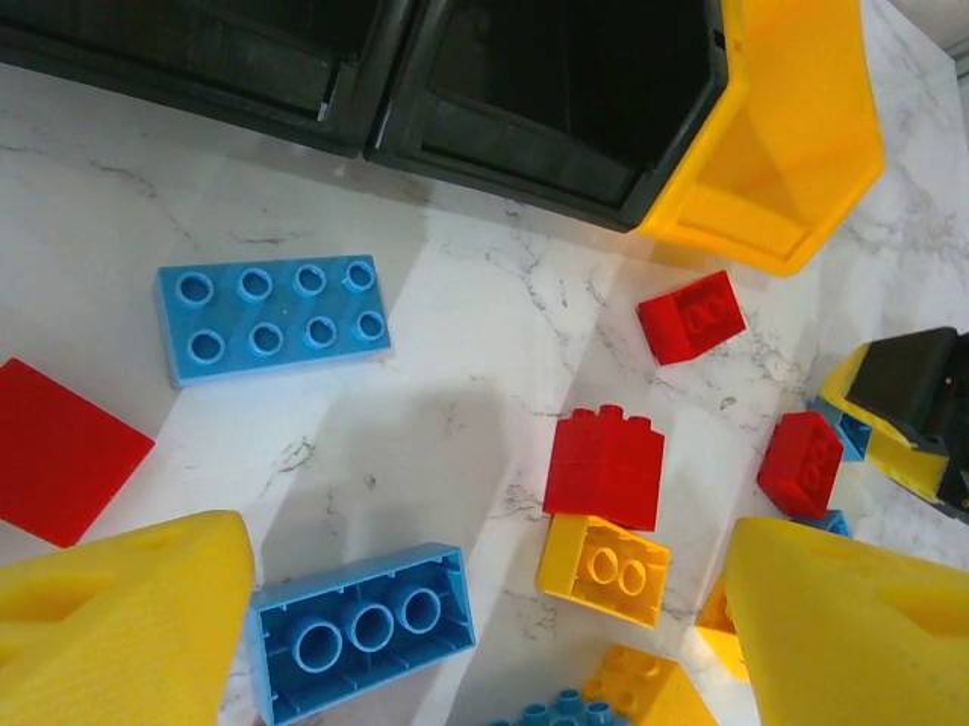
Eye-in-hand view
- In terms of the image's left and right, which way does the flat red brick at <61, 451> go to reach the yellow bin at <788, 136>?
- right
- If the blue eight-stud brick at <274, 316> were picked up and set down at the flat red brick at <61, 451>, which way would it have moved across the image: left or right?
- left
- Given the yellow bin at <788, 136>, is the flat red brick at <61, 451> down or up from it in the picture?
- down
